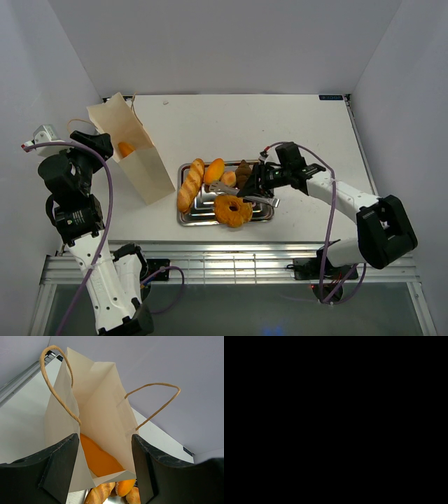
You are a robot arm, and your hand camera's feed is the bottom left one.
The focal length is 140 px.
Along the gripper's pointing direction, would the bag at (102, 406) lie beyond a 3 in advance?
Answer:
Yes
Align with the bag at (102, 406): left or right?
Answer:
left
